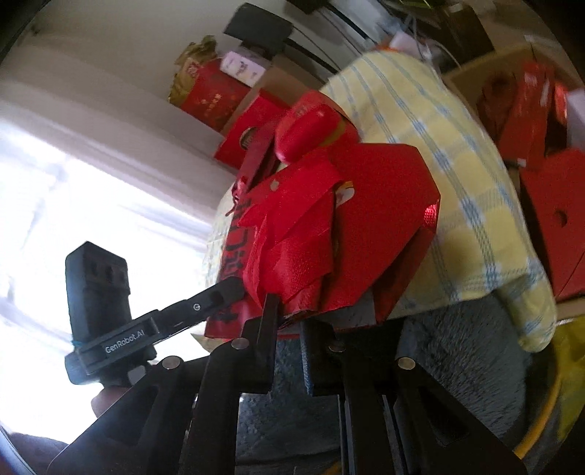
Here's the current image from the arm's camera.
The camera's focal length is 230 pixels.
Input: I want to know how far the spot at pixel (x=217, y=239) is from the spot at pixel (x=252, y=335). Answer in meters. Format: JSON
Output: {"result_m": 0.471}
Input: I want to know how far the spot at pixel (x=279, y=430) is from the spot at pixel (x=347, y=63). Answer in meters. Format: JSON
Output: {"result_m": 1.248}
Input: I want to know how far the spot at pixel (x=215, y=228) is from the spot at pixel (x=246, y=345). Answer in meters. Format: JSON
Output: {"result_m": 0.548}
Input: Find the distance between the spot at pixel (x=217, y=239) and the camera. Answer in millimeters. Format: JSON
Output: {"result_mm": 538}
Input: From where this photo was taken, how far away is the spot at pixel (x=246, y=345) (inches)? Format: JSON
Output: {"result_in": 3.4}
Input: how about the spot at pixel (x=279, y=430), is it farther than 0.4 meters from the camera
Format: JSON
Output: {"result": false}
